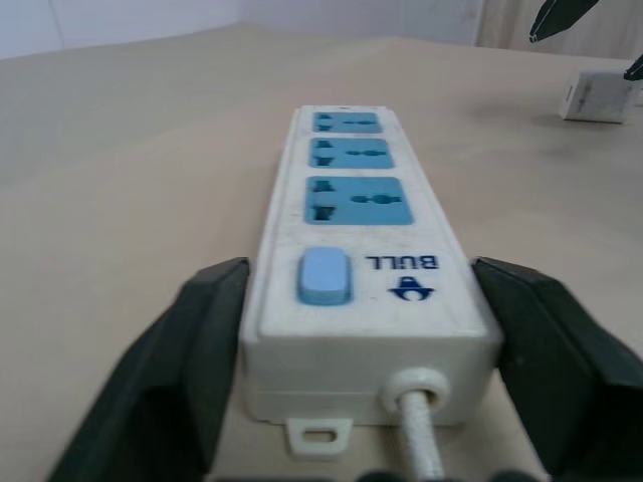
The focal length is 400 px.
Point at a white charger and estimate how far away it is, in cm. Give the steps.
Position in the image: (598, 94)
Edge pixels: (598, 121), (602, 69)
Apparent size = sqrt((602 - 598)**2 + (121 - 69)**2) = 52 px
True size ~ 3.8 cm
Distance = focal length * true size / apparent size = 400 * 3.8 / 52 = 29.2 cm
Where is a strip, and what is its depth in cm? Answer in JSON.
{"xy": [362, 200], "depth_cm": 13.7}
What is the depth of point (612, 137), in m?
0.28
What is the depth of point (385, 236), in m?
0.11
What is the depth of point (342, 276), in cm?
9.3
